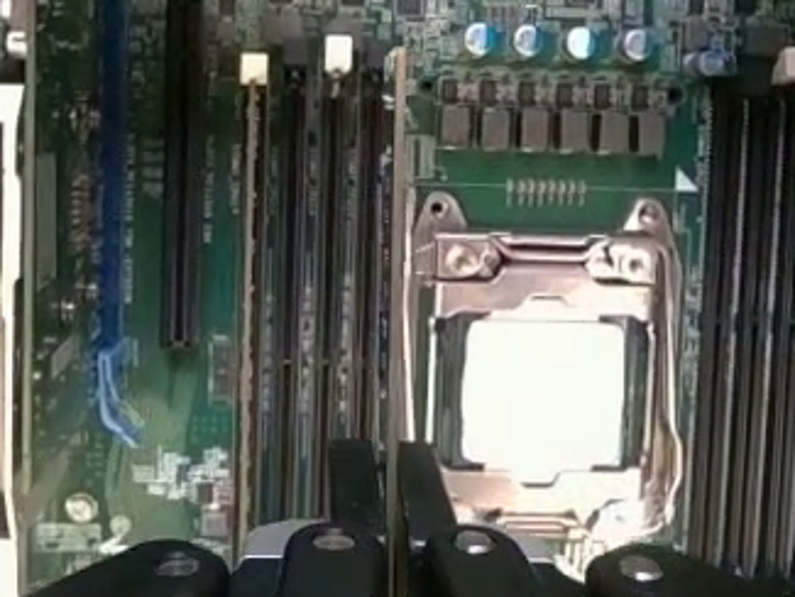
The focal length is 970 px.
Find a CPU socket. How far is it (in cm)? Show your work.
Position in the image: (546, 373)
Edges: (417, 378), (676, 378)
Apparent size = 676 − 417 = 259 px
True size ≈ 7.0 cm
Depth = focal length × true size / apparent size = 970 × 7.0 / 259 = 26.2 cm
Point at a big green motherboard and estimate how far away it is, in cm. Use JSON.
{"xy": [167, 121], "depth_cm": 24.7}
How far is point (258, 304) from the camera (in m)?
0.25
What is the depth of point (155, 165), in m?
0.25
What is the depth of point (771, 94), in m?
0.25
